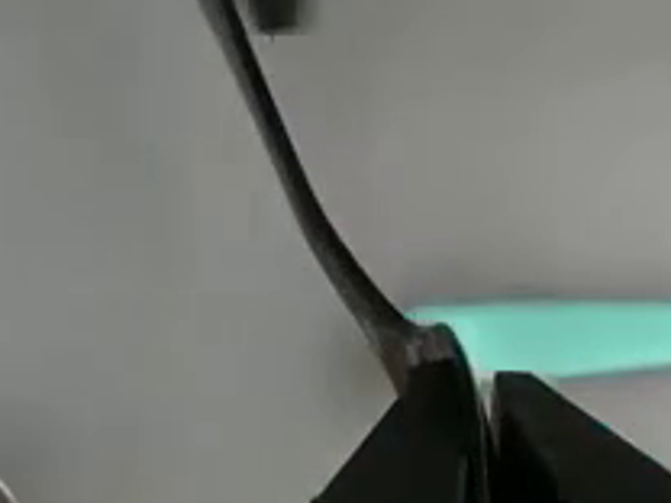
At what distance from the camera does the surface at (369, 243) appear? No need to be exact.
0.25 metres
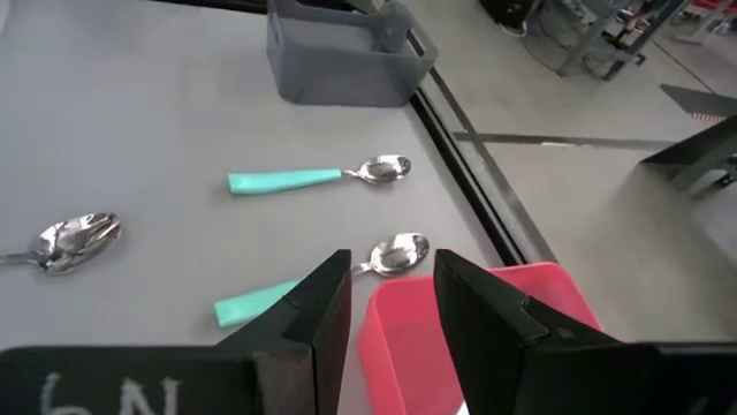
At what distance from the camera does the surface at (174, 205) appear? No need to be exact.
0.32 metres
